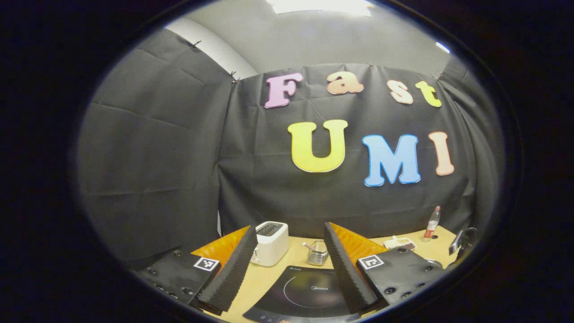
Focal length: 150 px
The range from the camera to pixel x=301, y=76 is 936 millimeters.
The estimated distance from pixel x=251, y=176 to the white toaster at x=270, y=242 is 500 millimeters.
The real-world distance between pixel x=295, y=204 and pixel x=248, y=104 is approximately 890 millimeters.
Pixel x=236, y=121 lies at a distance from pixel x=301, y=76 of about 644 millimeters.
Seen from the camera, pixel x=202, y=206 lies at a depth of 725 millimeters.
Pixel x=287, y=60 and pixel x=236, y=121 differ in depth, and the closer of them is pixel x=236, y=121.
